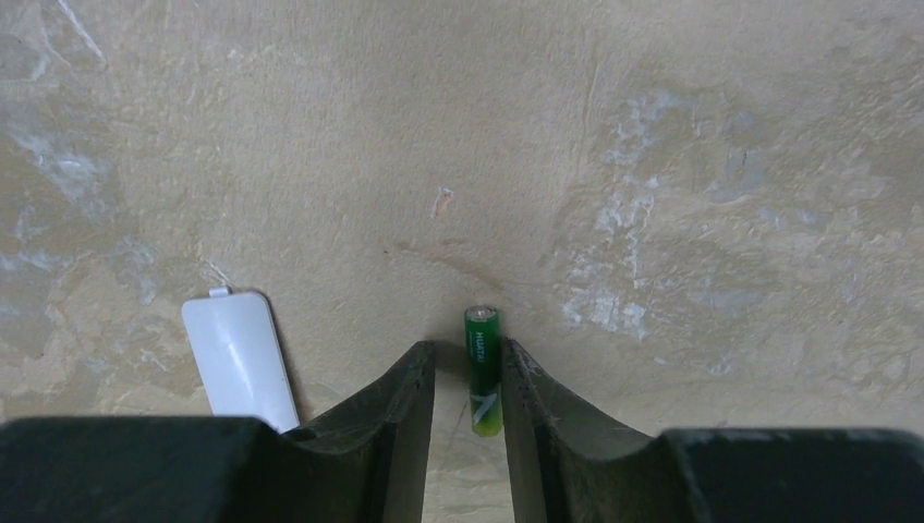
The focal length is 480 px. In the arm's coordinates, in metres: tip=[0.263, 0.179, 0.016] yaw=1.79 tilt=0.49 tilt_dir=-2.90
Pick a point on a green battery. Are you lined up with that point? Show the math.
Green battery: pixel (483, 320)
Where the gripper would land: (464, 351)
Error right in the image: about 0.006 m
Error up in the image: about 0.011 m
Image right, in the arm's axes = (cos(yaw), sin(yaw)) = (cos(1.79), sin(1.79)) = (-0.217, 0.976)
Image up, in the arm's axes = (-sin(yaw), cos(yaw)) = (-0.976, -0.217)
Move = error right * image right + error up * image up = 0.006 * (-0.217, 0.976) + 0.011 * (-0.976, -0.217) = (-0.012, 0.003) m
Target = tip + move = (0.263, 0.179) + (-0.012, 0.003) = (0.251, 0.182) m
Distance to move = sqrt((-0.012)^2 + 0.003^2) = 0.012 m
Lined up (within 0.02 m)? 0.012 < 0.02, so yes
